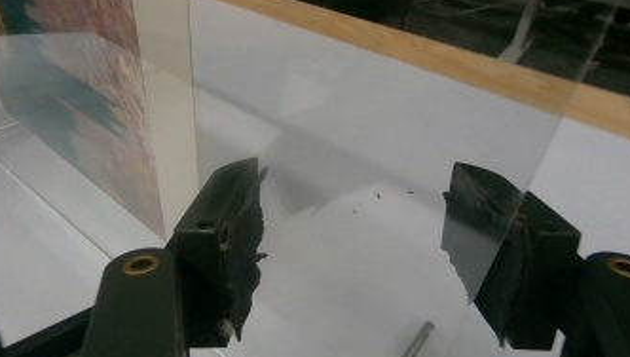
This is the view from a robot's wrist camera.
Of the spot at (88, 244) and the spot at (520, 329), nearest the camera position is the spot at (520, 329).
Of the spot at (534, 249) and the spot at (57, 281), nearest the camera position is the spot at (534, 249).
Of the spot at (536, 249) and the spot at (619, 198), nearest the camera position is the spot at (536, 249).
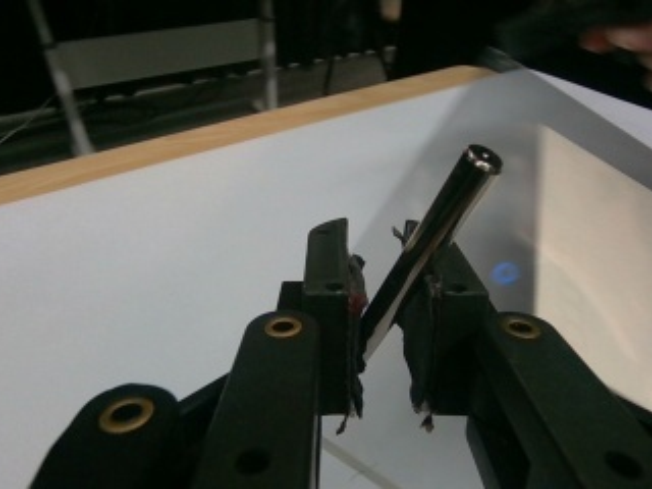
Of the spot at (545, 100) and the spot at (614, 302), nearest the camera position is the spot at (614, 302).
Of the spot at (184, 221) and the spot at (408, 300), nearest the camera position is the spot at (408, 300).
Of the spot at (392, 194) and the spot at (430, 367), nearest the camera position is the spot at (430, 367).
